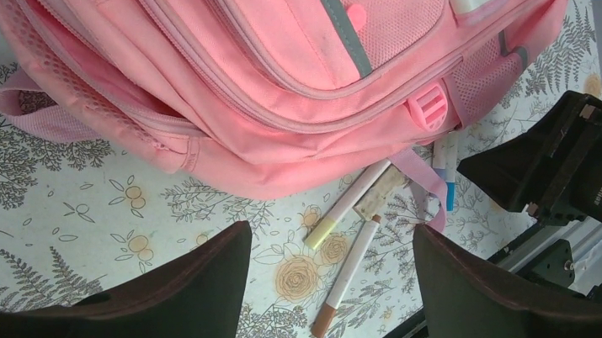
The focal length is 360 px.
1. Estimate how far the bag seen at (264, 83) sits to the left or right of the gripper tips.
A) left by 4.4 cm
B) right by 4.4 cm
A
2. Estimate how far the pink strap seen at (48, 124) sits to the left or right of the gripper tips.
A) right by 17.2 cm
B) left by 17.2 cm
B
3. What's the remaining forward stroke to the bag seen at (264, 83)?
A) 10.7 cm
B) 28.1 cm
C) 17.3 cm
A
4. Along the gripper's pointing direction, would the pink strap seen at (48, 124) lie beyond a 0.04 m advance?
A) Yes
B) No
A
